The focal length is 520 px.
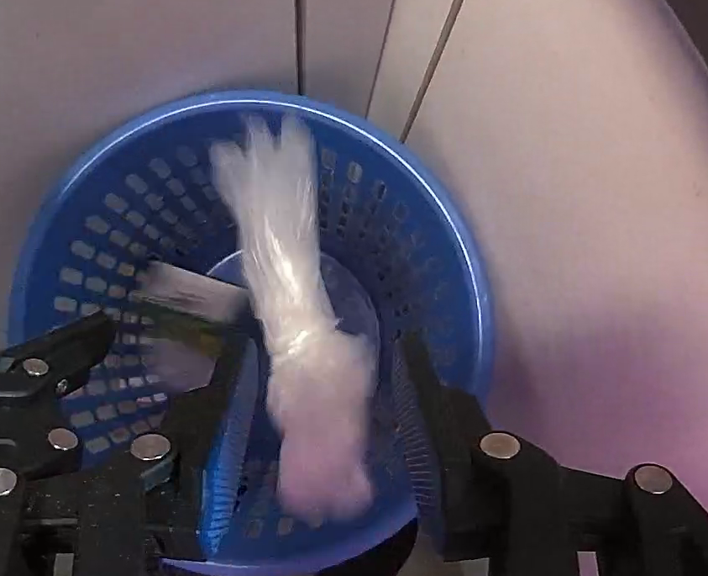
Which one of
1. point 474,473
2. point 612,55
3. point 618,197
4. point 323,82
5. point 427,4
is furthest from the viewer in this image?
point 323,82

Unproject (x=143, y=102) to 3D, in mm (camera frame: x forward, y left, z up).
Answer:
(227, 104, 89)

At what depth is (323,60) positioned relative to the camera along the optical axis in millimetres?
259

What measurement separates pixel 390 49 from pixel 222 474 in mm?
250

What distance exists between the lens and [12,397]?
0.090 m

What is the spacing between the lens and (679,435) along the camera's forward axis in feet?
0.463

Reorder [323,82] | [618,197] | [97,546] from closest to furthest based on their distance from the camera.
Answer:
[97,546] < [618,197] < [323,82]

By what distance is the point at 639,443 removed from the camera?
16.6cm

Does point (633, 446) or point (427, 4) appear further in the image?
point (427, 4)

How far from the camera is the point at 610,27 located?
0.374 feet

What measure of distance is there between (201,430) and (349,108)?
0.281 m

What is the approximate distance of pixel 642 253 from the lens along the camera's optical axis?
0.454 feet

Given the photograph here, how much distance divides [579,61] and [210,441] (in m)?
0.140

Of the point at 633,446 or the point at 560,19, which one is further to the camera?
the point at 633,446

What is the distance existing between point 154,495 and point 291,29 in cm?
21.6

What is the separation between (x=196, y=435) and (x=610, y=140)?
133mm

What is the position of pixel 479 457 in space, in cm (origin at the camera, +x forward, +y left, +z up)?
(7.6, -1.9, -2.7)

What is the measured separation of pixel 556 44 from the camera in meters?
0.140

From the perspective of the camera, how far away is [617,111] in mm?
126

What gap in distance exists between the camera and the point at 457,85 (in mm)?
215

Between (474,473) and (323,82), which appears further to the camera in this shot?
(323,82)

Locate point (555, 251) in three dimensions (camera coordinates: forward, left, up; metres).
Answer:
(0.190, -0.078, 0.013)

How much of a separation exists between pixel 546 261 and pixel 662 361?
7.0 centimetres
